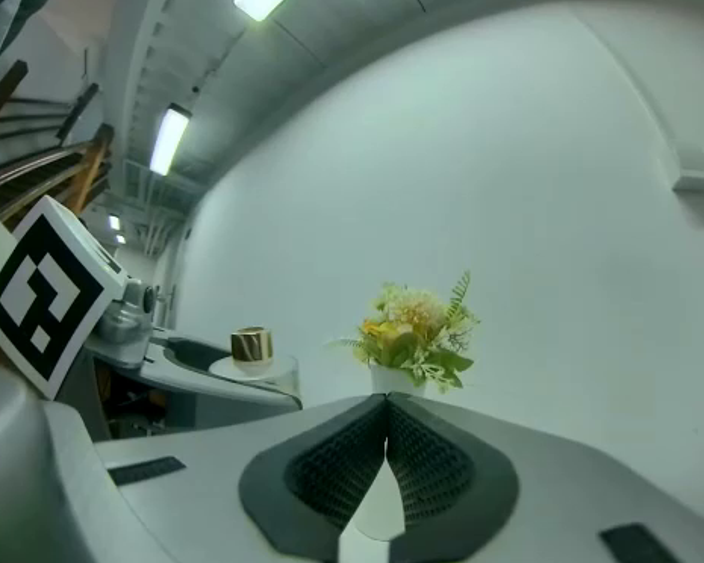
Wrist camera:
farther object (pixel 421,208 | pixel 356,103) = Pixel 356,103.
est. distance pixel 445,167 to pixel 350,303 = 16 inches.
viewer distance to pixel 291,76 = 52 inches.
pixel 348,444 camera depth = 3 inches.
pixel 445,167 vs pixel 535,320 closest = Pixel 535,320.
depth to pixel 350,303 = 22 inches.
